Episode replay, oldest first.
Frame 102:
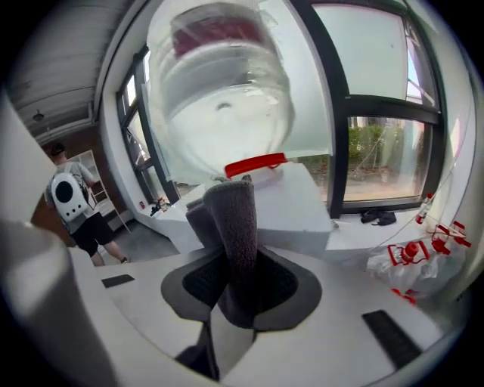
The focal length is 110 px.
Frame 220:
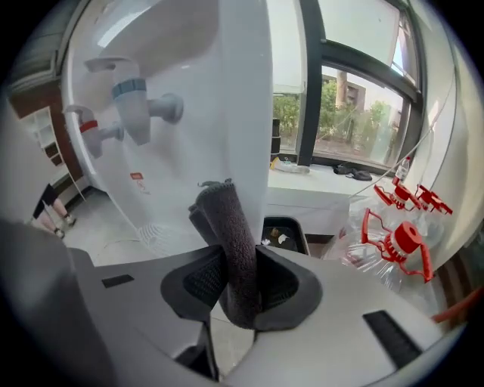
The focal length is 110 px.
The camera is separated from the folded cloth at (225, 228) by 3.5 inches.
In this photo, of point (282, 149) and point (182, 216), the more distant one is point (282, 149).
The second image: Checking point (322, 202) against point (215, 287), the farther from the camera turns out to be point (322, 202).
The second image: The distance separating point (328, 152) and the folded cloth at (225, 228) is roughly 32.7 inches.
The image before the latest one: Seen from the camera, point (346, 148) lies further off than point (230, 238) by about 14.1 inches.
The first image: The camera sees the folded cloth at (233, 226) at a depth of 3.5 inches.
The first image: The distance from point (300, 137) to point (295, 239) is 26.3 inches.
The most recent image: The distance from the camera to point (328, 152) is 24.5 inches.
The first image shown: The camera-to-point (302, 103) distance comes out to 19.6 inches.
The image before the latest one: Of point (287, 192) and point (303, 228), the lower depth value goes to point (303, 228).
